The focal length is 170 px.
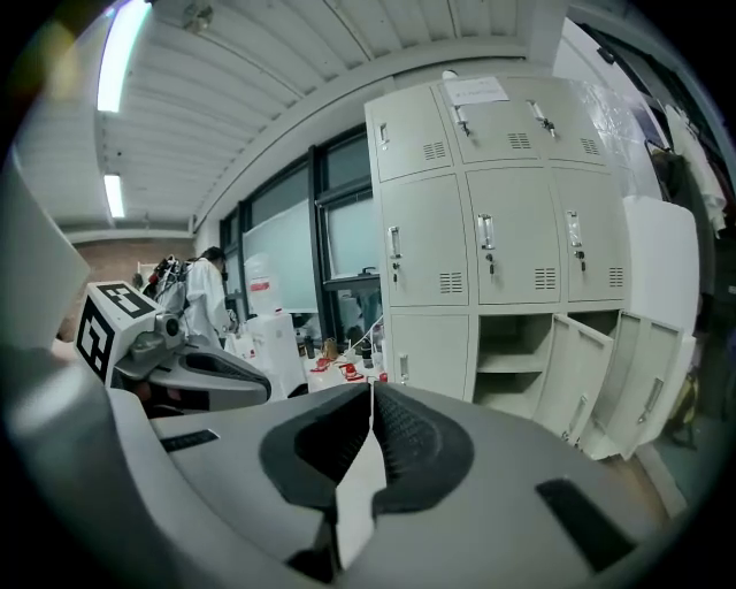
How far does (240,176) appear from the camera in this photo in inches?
70.71

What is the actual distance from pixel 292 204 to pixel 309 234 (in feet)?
1.871

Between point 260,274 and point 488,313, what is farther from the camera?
point 260,274

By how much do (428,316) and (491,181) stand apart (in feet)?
1.604

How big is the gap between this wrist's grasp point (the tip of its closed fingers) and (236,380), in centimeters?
11.4

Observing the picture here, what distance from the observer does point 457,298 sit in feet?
1.707

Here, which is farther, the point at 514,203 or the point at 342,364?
the point at 342,364

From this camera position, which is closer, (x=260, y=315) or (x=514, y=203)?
(x=514, y=203)

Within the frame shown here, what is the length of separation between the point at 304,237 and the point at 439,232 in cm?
165.8

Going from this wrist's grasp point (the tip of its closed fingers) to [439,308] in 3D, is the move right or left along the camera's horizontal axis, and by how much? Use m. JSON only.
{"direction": "right", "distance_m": 0.233}

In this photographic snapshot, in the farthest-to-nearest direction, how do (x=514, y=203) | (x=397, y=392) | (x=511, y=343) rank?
1. (x=511, y=343)
2. (x=514, y=203)
3. (x=397, y=392)

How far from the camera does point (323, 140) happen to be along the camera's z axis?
149.6 cm

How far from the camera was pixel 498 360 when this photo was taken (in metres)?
0.582

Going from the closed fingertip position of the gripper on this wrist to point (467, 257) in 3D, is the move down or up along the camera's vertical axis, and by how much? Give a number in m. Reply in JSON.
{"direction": "up", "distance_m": 0.176}

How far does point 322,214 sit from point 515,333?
6.012ft

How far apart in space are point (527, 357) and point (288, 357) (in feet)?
5.358

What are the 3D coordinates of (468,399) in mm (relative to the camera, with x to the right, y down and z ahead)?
(355, 375, 532)

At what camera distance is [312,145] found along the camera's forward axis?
1532 millimetres

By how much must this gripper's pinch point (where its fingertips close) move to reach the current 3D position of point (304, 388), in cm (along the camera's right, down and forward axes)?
(-59.6, 77.2, 130.4)

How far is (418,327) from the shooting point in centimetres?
58.8

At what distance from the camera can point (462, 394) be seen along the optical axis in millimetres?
542

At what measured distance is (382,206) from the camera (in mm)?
587

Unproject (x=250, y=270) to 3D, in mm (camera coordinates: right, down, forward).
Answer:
(-1004, -216, 1270)

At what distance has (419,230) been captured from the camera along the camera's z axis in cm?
54.4

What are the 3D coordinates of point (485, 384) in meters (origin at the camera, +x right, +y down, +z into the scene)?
(0.587, 0.449, 0.740)

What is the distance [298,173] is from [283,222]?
0.656 metres

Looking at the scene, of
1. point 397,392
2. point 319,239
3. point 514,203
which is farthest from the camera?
point 319,239
